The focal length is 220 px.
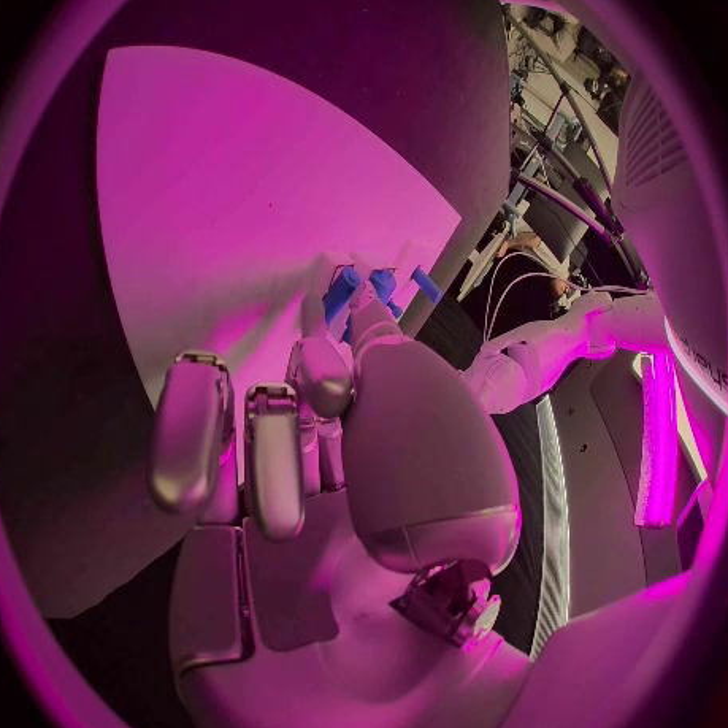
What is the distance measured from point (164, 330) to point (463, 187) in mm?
326

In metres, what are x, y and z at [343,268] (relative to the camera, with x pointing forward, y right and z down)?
(0.125, -0.012, -0.047)

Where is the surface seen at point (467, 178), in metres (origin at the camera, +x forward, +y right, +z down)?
(0.219, 0.136, -0.191)

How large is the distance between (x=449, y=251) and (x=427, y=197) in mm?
226

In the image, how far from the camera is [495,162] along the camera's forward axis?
0.254 meters

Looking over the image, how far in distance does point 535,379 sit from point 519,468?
5.994 ft

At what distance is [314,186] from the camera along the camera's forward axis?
0.089 metres

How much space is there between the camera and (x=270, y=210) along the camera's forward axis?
0.079m

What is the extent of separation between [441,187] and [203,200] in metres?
0.215

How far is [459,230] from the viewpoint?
33.5 centimetres

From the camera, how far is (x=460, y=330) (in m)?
2.295

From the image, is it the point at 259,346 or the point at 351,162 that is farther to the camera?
the point at 259,346

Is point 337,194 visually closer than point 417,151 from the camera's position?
Yes

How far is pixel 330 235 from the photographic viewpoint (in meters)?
0.120

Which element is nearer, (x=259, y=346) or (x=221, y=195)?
(x=221, y=195)

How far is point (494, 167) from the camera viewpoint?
0.862 feet

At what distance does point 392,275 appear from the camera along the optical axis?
0.170 m

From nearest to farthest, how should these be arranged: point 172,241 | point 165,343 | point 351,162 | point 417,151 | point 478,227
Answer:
point 172,241, point 165,343, point 351,162, point 417,151, point 478,227

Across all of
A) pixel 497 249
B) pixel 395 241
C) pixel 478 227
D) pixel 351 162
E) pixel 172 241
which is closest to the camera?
pixel 172 241

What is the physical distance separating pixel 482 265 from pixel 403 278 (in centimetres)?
150.8

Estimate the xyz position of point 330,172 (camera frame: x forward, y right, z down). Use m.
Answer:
(0.089, -0.016, -0.077)

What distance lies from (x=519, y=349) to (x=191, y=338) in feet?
1.462

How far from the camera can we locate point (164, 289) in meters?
0.060
